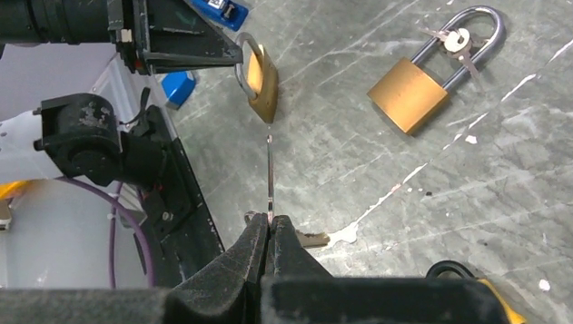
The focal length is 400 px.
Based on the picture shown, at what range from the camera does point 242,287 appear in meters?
0.077

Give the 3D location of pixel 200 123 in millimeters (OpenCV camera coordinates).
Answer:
(-111, -49, 511)

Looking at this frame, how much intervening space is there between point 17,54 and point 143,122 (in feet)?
0.867

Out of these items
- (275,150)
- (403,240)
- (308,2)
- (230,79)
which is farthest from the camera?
(230,79)

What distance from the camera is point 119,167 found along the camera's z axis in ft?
1.472

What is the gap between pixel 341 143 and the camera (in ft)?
1.220

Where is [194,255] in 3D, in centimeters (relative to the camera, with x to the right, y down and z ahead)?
(-10.5, 10.7, 44.8)

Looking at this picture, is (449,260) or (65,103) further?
(65,103)

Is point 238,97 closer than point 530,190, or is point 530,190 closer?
point 530,190

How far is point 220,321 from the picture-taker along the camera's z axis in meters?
0.042

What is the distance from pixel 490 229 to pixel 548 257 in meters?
0.039

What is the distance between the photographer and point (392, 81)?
1.114 ft

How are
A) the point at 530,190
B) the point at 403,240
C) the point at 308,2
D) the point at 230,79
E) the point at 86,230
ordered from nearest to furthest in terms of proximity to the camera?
the point at 530,190, the point at 403,240, the point at 308,2, the point at 230,79, the point at 86,230

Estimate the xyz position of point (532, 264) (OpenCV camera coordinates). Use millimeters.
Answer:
(162, 68, 255)

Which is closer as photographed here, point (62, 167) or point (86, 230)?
point (62, 167)

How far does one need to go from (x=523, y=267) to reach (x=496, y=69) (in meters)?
0.150

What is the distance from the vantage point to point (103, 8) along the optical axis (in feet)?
0.992

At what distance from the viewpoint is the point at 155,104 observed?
1.935ft

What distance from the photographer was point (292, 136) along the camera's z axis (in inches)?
16.14

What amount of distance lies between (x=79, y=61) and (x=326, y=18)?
481 mm

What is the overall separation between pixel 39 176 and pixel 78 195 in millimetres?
249

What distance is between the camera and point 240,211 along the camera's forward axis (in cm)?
42.8

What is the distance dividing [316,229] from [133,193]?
0.312 metres
